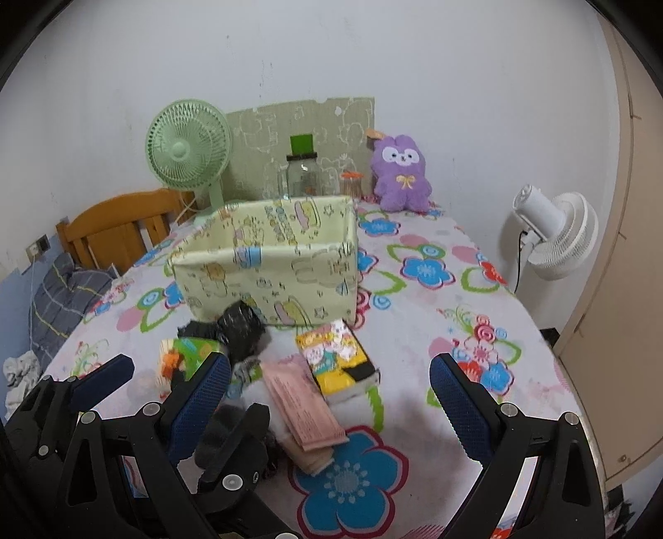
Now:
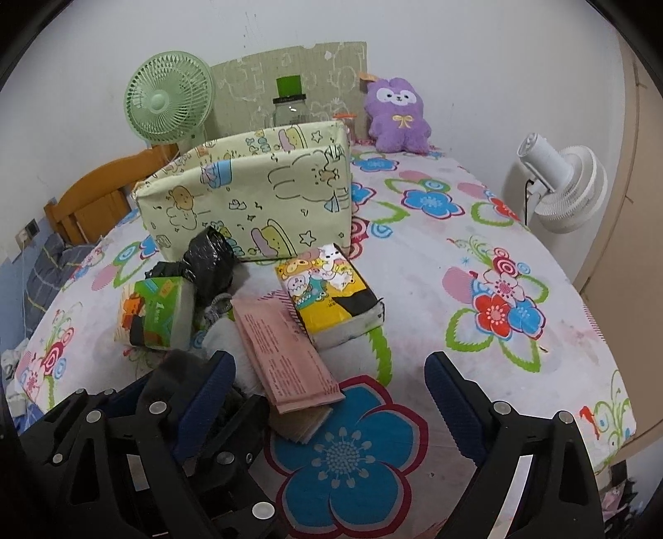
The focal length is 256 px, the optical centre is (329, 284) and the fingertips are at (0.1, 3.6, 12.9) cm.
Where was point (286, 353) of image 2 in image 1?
[307, 408]
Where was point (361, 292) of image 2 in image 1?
[363, 363]
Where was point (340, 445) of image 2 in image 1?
[345, 473]
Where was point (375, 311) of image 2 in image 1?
[373, 377]
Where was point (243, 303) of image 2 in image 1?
[270, 367]
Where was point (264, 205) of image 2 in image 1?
[287, 286]
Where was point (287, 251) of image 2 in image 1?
[303, 321]
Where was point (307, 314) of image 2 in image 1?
[322, 380]
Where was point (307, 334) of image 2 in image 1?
[321, 394]
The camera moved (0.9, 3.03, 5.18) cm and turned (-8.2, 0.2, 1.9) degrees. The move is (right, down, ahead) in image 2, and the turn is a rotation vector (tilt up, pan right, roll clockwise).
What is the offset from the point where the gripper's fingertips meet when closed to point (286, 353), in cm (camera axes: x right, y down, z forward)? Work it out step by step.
Same point in image 1: (307, 408)
Lens distortion: small
Corrected for the turn = (307, 408) rotated by (8.2, -0.2, -1.9) degrees = (311, 366)
Disparity in x = 311 - 286 = 25 px
Pixels from centre = 311 - 329 = -18 px
Depth = (focal length × move right - pixels from centre × move ahead) / disparity = (256 × 0.9 - (-18) × 5.18) / 25 = (230.4 - (-93.24)) / 25 = 323.64 / 25 = 12.9 cm
Right of the camera = (x - centre x) × depth / focal length = (286 - 329) × 12.9 / 256 = -2.2 cm
Down from the camera = (y - centre y) × depth / focal length = (353 - 284) × 12.9 / 256 = 3.5 cm
Offset = (right, down, depth) - fingertips = (-2.2, 3.5, 12.9) - (0.1, 3.6, 12.9) = (-2.3, -0.1, 0.0) cm
If I closed now, would that point be between the fingertips? maybe
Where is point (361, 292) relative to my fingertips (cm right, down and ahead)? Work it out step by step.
Same point in image 1: (363, 363)
Lens distortion: too large to triangulate
Depth by eye ≈ 16.1 cm
Right of the camera = (x - centre x) × depth / focal length = (361 - 329) × 16.1 / 256 = 2.0 cm
Down from the camera = (y - centre y) × depth / focal length = (292 - 284) × 16.1 / 256 = 0.5 cm
Offset = (right, down, depth) - fingertips = (2.0, 0.5, 16.1) - (0.1, 3.6, 12.9) = (1.9, -3.1, 3.2) cm
If I closed now, would that point be between the fingertips? no
